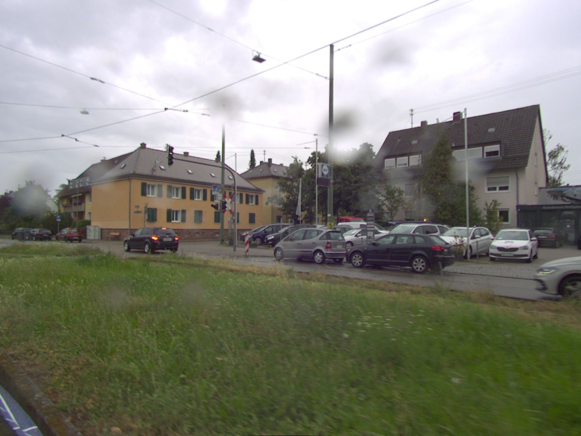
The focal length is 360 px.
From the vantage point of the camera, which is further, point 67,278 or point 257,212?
point 257,212

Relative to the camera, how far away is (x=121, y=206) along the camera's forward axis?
3955 cm

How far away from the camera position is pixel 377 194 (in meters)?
37.1

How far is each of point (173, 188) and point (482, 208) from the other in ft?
108

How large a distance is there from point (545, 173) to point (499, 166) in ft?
41.1

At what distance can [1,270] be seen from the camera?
32.0 ft

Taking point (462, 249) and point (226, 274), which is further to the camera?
point (462, 249)

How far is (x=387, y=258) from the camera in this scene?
543 inches

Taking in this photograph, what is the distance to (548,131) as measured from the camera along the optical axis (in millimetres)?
44448

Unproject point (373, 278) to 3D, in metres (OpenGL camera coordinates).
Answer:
(2.52, -1.80, -11.02)

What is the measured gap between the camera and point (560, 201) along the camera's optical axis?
36329 mm

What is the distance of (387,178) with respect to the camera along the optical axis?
40247mm

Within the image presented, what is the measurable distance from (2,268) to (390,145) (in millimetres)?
41899

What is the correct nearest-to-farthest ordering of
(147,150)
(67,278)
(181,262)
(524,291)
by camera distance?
(67,278) → (524,291) → (181,262) → (147,150)

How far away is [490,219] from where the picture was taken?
32207 millimetres

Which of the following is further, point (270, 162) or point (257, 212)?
point (270, 162)

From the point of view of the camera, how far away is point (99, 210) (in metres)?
43.0

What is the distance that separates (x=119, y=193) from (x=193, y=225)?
8.86 meters

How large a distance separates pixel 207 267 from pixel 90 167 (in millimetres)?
69081

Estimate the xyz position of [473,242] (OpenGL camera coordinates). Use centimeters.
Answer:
(913, -121, -1817)

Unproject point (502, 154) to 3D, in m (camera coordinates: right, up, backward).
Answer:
(19.66, 5.73, -33.71)

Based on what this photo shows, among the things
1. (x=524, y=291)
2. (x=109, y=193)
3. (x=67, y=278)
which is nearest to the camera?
(x=67, y=278)

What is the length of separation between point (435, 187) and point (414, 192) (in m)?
4.83
